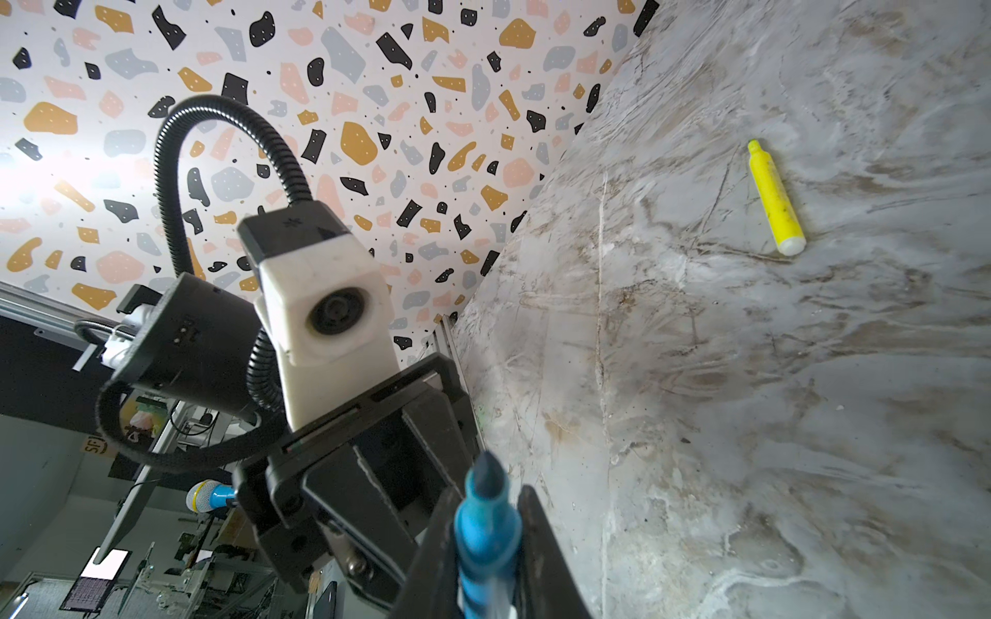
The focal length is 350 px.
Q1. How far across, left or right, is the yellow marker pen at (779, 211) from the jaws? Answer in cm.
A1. 21.9 to the right

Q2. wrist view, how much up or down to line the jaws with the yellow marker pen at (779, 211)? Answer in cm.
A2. 3.0 up

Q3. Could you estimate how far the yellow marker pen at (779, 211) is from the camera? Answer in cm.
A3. 25.8

